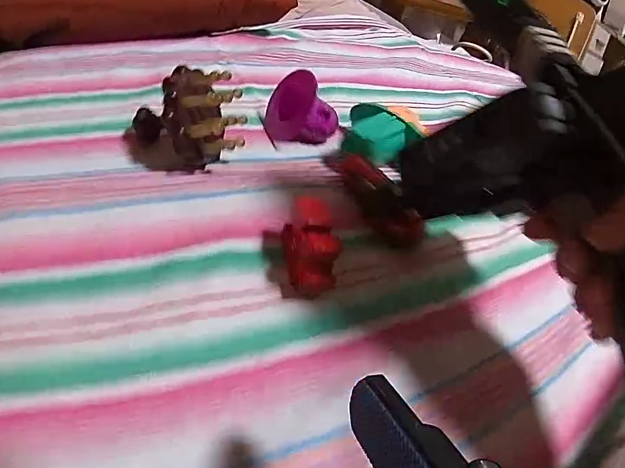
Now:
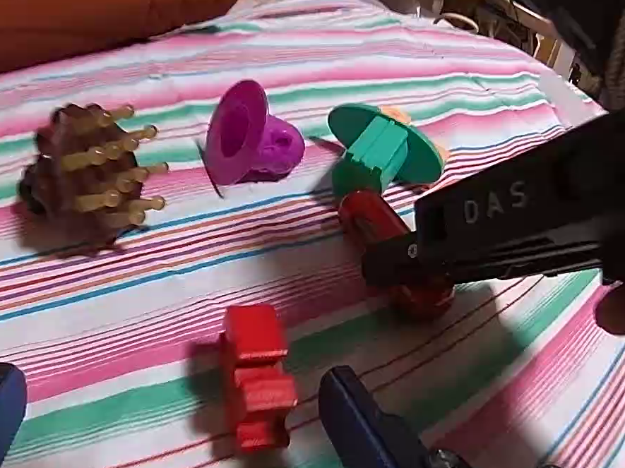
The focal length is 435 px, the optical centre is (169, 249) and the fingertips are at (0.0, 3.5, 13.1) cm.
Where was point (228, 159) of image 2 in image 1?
[283, 124]
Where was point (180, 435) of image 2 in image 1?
[258, 281]
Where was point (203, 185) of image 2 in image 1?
[263, 140]
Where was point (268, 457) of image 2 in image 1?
[316, 301]
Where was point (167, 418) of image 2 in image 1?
[249, 271]
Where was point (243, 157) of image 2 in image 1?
[295, 123]
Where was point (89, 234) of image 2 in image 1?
[190, 156]
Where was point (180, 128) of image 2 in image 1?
[244, 102]
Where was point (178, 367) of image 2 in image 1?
[256, 241]
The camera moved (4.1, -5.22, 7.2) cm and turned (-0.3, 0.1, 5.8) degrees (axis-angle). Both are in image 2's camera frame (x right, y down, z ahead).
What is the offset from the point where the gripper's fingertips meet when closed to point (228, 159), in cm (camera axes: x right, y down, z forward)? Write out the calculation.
Same point in image 1: (283, 124)
Lens distortion: too large to triangulate
Depth ≈ 22.1 cm
Right of the camera = (x − centre x) × depth ÷ focal length = (228 − 169) × 22.1 ÷ 435 = 3.0 cm
Down from the camera = (y − centre y) × depth ÷ focal length = (159 − 249) × 22.1 ÷ 435 = -4.6 cm
Offset = (right, down, depth) − fingertips = (3.0, -4.6, 22.1) − (0.0, 3.5, 13.1) = (3.0, -8.1, 9.0) cm
Between the fingers? no
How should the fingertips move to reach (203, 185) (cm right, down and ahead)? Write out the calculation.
Same point in image 1: (263, 140)
Lens distortion: too large to triangulate
Depth ≈ 22.9 cm
Right of the camera = (x − centre x) × depth ÷ focal length = (203 − 169) × 22.9 ÷ 435 = 1.8 cm
Down from the camera = (y − centre y) × depth ÷ focal length = (185 − 249) × 22.9 ÷ 435 = -3.4 cm
Offset = (right, down, depth) − fingertips = (1.8, -3.4, 22.9) − (0.0, 3.5, 13.1) = (1.8, -6.9, 9.8) cm
Between the fingers? no
